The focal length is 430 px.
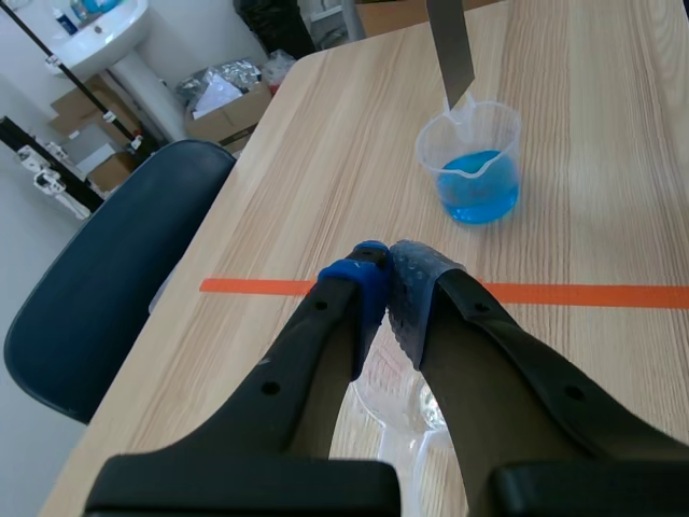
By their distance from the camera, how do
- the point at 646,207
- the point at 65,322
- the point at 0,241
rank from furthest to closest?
the point at 0,241 > the point at 65,322 > the point at 646,207

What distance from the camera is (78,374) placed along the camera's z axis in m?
0.53

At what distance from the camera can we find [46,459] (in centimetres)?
144.6

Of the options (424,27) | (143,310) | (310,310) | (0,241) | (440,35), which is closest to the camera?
(310,310)

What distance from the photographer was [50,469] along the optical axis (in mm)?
1445

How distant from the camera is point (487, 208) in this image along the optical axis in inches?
15.69

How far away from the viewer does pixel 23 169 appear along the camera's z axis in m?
1.62

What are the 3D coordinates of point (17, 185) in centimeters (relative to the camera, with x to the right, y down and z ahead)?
(-124.8, -30.4, 158.2)

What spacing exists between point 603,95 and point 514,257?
0.24m

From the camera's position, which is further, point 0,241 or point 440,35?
point 0,241

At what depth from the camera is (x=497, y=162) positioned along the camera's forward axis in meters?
0.35

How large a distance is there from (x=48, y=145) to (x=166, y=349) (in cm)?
162.1

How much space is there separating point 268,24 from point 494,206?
7.853 ft

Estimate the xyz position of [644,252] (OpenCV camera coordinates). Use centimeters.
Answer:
(24.2, -1.1, 34.3)

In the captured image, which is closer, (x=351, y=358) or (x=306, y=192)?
(x=351, y=358)

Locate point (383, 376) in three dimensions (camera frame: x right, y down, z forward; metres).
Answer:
(0.030, 0.095, 0.363)

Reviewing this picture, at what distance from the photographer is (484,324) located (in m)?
0.08

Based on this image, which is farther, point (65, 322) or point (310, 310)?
point (65, 322)

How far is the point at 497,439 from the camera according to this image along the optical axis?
78mm

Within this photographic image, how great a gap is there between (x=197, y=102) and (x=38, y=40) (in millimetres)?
845

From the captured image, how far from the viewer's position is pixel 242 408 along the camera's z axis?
65mm

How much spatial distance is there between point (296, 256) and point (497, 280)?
0.754 ft

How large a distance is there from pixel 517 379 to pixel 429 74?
636 millimetres
